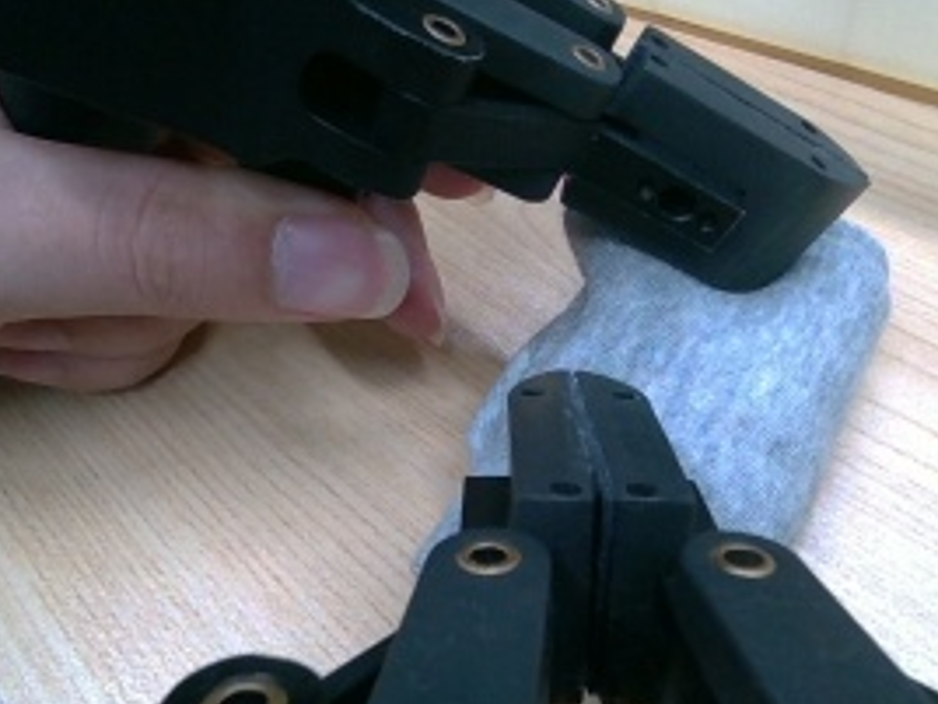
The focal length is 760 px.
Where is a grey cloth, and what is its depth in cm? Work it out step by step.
Pixel: (747, 362)
Opposite edges: (552, 323), (853, 390)
Span in the image = √((853 - 552)² + (390 - 323)²) = 308 px
Physical span ≈ 4.9 cm
Depth = focal length · physical span / span in the image = 760 · 4.9 / 308 = 12.1 cm
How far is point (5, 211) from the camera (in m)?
0.097
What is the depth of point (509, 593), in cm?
6.5
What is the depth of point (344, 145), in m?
0.087
